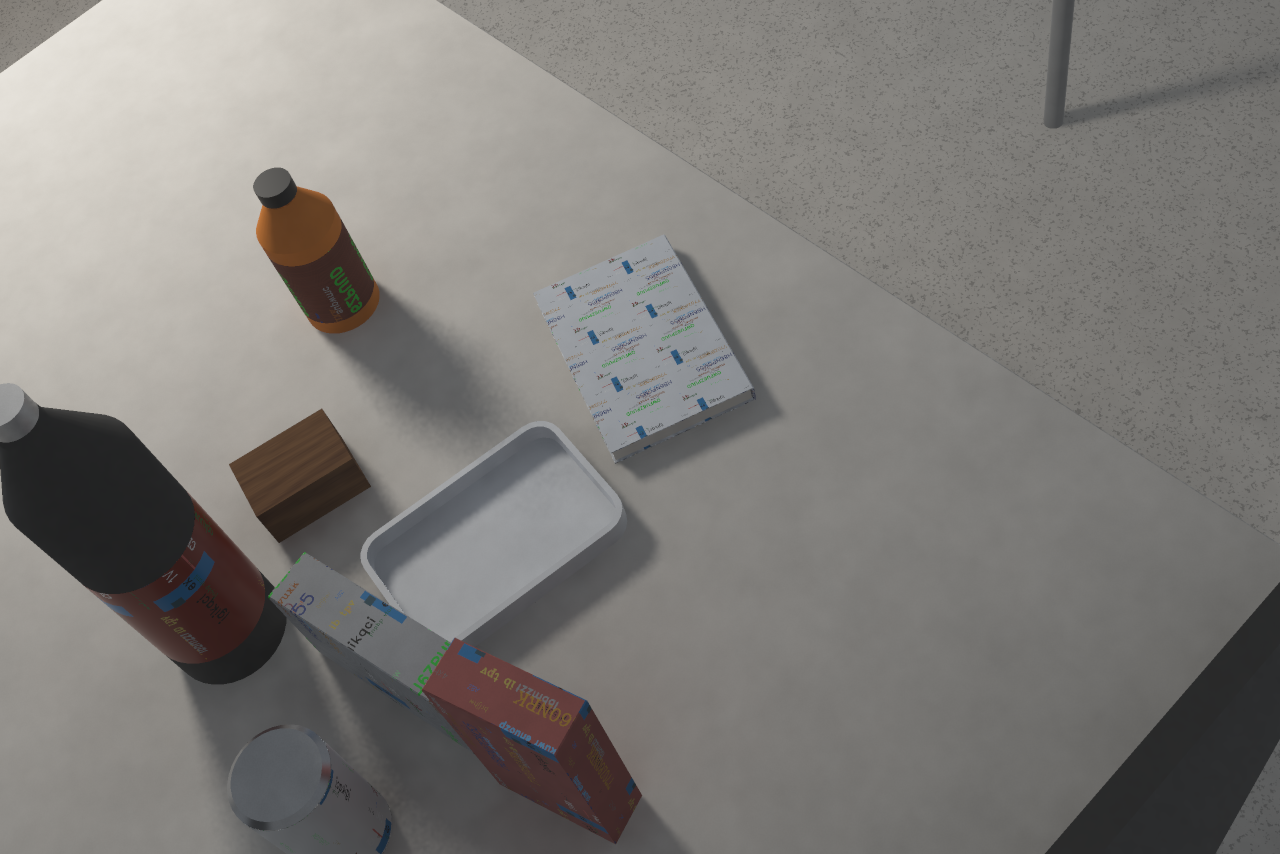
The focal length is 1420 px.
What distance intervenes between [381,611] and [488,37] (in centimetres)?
64.8

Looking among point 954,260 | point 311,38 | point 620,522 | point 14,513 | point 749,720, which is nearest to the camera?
point 14,513

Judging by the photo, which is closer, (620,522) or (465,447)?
(620,522)

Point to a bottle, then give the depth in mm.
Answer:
(135, 538), 877 mm

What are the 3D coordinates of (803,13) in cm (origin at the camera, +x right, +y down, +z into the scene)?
(26.1, -66.1, 227.7)

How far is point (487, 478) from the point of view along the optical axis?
108.9cm

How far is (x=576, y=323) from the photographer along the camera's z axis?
113.6cm

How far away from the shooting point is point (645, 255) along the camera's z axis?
1.160 metres

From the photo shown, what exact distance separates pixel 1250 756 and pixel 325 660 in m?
0.683

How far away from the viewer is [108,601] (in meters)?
0.926

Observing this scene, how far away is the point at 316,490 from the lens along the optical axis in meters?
1.077

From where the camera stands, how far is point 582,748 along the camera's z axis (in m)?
0.814

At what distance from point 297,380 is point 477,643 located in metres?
0.302

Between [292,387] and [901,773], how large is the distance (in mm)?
583

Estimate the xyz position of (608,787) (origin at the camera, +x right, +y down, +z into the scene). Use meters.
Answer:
(-0.019, 0.221, 0.875)

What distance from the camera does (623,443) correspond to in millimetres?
1067

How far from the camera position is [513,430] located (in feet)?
3.649

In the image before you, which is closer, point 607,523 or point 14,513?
point 14,513
